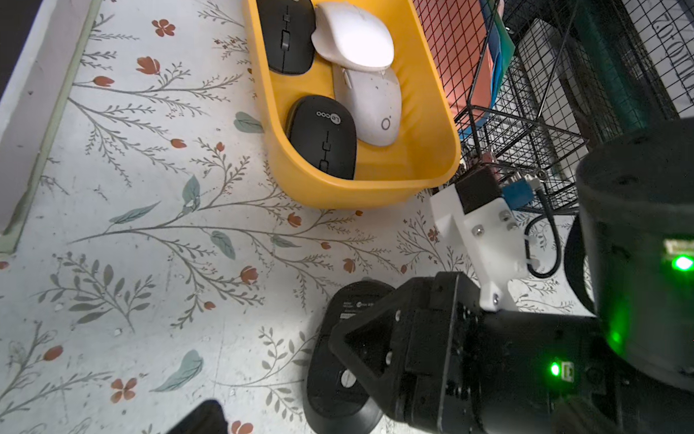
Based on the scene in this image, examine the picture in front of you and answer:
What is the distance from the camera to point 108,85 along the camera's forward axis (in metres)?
0.26

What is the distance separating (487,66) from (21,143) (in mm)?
328

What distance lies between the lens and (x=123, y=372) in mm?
205

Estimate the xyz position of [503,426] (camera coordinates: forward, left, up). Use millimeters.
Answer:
(133, -65, -81)

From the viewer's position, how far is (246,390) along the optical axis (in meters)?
0.22

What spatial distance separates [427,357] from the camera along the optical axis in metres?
0.14

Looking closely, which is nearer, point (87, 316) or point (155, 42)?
point (87, 316)

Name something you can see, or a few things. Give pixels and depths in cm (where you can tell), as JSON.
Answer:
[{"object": "black mouse", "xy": [341, 381]}, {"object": "storage box", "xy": [428, 91], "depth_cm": 31.0}]

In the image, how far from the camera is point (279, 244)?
0.870 ft

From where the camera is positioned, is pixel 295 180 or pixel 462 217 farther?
pixel 295 180

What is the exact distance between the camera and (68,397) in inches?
7.63

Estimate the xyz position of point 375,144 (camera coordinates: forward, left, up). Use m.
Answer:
(0.324, -0.029, 0.064)

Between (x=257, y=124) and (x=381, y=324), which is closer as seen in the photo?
(x=381, y=324)

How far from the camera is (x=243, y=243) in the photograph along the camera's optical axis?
0.26 meters

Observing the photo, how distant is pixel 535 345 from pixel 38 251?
0.26 meters

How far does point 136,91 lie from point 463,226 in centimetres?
24.8

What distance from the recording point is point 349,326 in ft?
0.62

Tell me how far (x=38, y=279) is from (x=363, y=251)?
20.0cm
